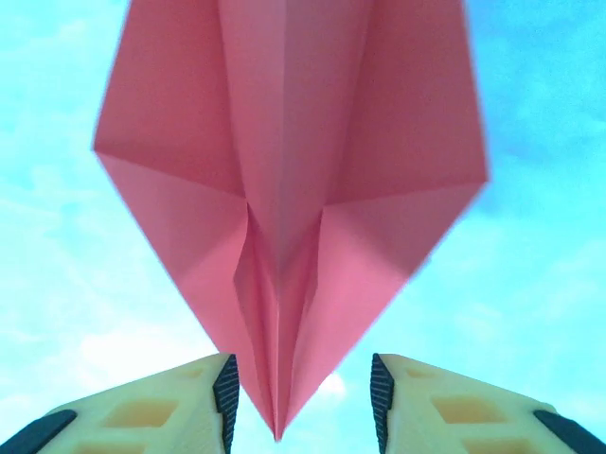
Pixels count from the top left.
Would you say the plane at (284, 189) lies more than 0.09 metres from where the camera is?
Yes.
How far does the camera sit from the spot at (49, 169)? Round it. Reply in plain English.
I'd say 0.14 metres.
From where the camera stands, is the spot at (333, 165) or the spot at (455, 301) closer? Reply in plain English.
I'd say the spot at (333, 165).
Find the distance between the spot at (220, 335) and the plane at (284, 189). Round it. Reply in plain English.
approx 0.06 metres
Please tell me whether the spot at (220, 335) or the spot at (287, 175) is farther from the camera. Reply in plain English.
Probably the spot at (220, 335).
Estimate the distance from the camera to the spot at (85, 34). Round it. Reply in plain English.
Estimated at 0.13 metres.
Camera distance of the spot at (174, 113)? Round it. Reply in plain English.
It's about 0.10 metres away.
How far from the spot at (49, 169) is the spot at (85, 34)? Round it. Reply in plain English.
approx 0.05 metres
